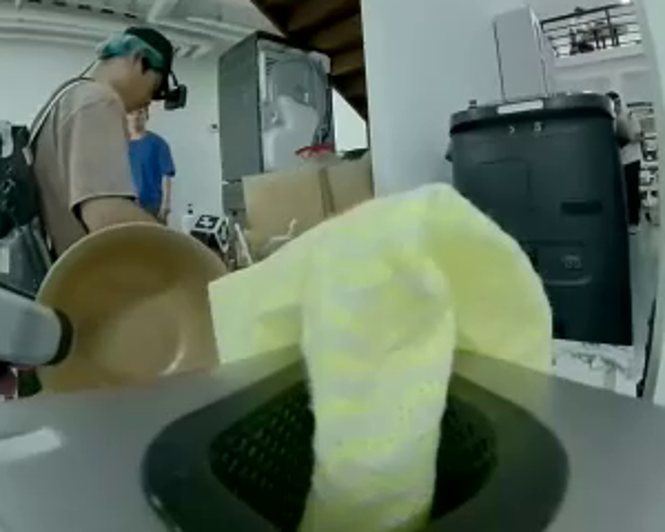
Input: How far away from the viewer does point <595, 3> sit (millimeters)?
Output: 3077 millimeters
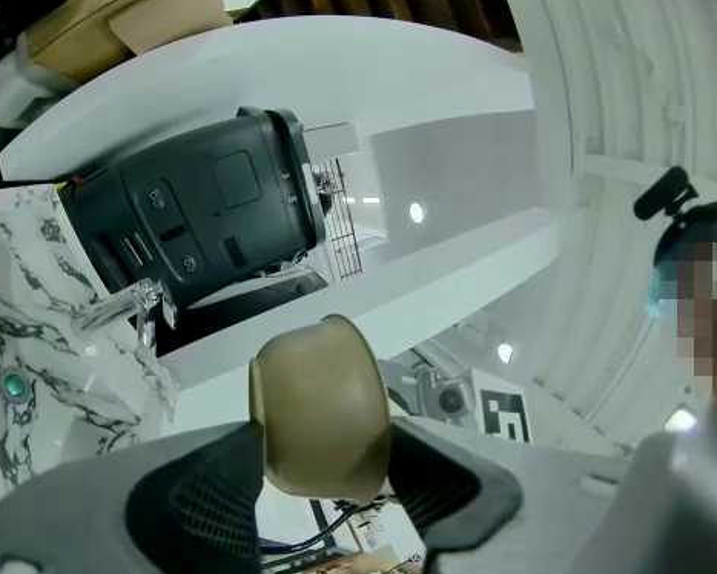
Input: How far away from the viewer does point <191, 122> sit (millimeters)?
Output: 726 millimeters
